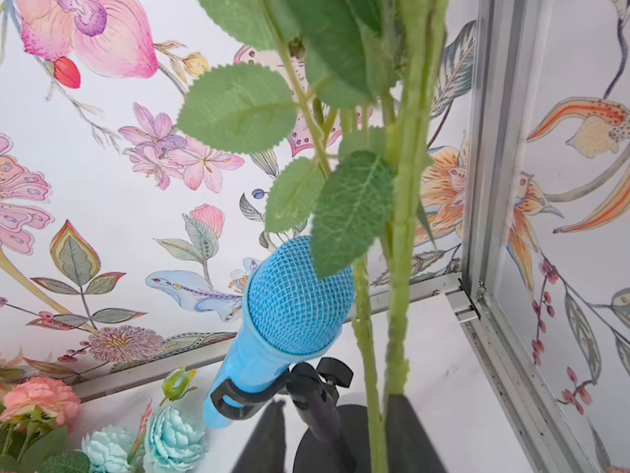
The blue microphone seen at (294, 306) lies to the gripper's left.
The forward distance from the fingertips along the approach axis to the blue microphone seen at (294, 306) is 6 cm.
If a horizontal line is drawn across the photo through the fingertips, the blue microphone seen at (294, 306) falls above it.
